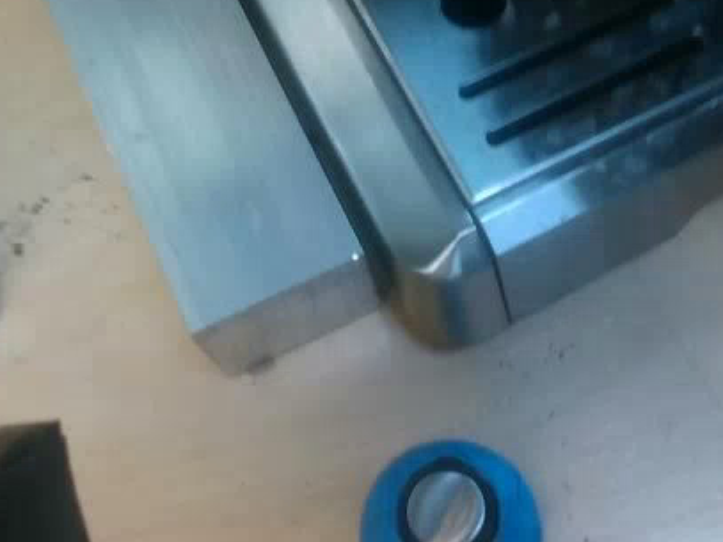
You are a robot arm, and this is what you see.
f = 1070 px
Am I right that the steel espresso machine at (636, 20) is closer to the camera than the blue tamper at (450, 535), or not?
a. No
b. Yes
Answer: a.
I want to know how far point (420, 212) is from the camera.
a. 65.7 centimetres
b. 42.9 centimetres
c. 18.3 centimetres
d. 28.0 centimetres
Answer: d.
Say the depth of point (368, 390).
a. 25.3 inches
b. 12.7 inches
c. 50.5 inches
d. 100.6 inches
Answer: b.
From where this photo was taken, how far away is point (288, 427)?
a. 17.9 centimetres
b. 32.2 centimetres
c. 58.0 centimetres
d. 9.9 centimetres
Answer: b.
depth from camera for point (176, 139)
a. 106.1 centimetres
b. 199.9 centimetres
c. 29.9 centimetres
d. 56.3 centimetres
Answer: c.
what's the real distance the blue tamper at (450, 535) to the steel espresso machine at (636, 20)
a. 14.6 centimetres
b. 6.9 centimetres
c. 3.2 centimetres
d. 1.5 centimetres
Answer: a.
